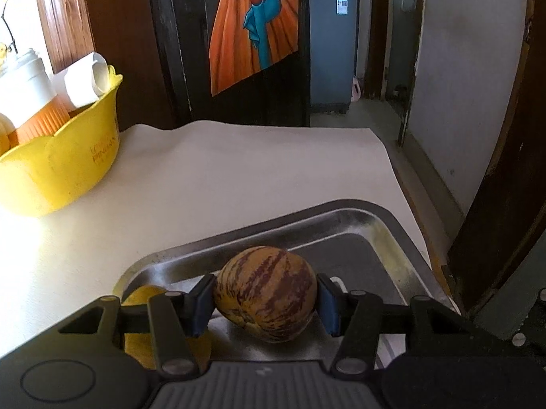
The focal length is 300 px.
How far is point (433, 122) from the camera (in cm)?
110.1
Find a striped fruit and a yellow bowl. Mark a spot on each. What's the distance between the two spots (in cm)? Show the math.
Striped fruit: pixel (265, 289), depth ≈ 12.0 cm
Yellow bowl: pixel (39, 176), depth ≈ 20.5 cm
Offset in the image plane ≈ 21.0 cm
Depth offset = 20.5 - 12.0 = 8.5 cm
Total distance = √(offset in the image plane² + depth offset²) = √(21.0² + 8.5²) = 22.7 cm
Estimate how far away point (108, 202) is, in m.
0.26
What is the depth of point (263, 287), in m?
0.12
